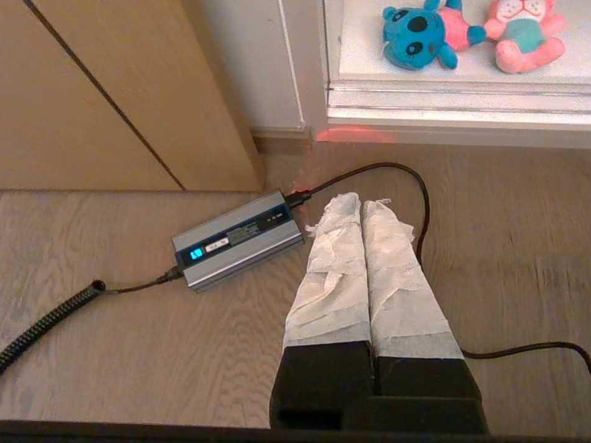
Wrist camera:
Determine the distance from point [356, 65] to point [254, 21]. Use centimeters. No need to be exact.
31
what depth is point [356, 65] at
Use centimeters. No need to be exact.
84
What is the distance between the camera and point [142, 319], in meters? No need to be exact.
0.77
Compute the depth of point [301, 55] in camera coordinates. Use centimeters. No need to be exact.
65
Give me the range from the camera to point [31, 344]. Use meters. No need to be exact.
0.78
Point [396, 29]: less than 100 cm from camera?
yes
